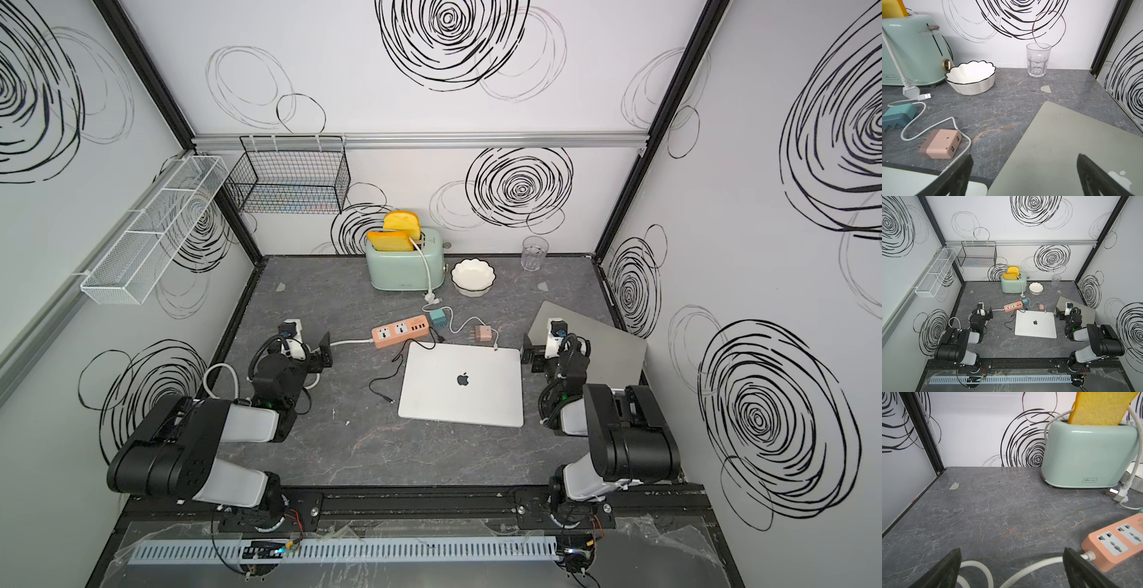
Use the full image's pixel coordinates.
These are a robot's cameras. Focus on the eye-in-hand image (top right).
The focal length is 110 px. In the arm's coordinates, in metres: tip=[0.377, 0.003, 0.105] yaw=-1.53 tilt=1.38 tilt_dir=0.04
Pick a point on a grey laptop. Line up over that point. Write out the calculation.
Grey laptop: pixel (1075, 136)
Spot straight below the gripper: (1026, 192)
Offset right in the image ~ 0.093 m
Offset up in the image ~ 0.081 m
Image right, in the arm's axes = (cos(yaw), sin(yaw)) = (cos(-1.53), sin(-1.53)) = (0.041, -0.999)
Image up, in the arm's axes = (-sin(yaw), cos(yaw)) = (0.999, 0.041)
Move = offset right * image right + offset up * image up = 0.093 * (0.041, -0.999) + 0.081 * (0.999, 0.041) = (0.085, -0.090) m
Target = tip + move = (0.377, 0.003) + (0.085, -0.090) = (0.462, -0.087) m
Distance to move = sqrt(0.085**2 + (-0.090)**2) = 0.124 m
Lined up already (within 0.02 m)? 0.124 >= 0.02, so no
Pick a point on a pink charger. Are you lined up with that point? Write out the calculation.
Pink charger: pixel (940, 146)
Spot straight below the gripper: (1026, 192)
Offset right in the image ~ -0.140 m
Offset up in the image ~ 0.053 m
Image right, in the arm's axes = (cos(yaw), sin(yaw)) = (cos(-1.53), sin(-1.53)) = (0.041, -0.999)
Image up, in the arm's axes = (-sin(yaw), cos(yaw)) = (0.999, 0.041)
Move = offset right * image right + offset up * image up = -0.140 * (0.041, -0.999) + 0.053 * (0.999, 0.041) = (0.047, 0.142) m
Target = tip + move = (0.377, 0.003) + (0.047, 0.142) = (0.424, 0.145) m
Distance to move = sqrt(0.047**2 + 0.142**2) = 0.150 m
Lined up (within 0.02 m)? 0.150 >= 0.02, so no
